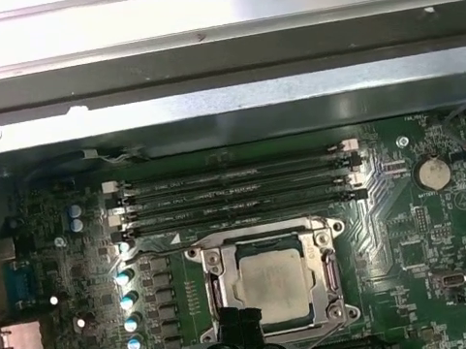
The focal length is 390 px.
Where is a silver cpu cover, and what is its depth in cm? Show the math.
Pixel: (277, 269)
Endpoints: (210, 296), (338, 274)
Size in pixels = √((338 − 210)² + (296 − 274)²) = 130 px
Physical size ≈ 8.1 cm
Distance = focal length × physical size ÷ size in pixels = 390 × 8.1 ÷ 130 = 24.3 cm
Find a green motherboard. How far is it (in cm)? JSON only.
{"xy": [105, 237], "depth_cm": 24.5}
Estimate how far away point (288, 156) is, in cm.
24.5
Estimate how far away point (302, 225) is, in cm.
24.3
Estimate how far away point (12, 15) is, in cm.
27.2
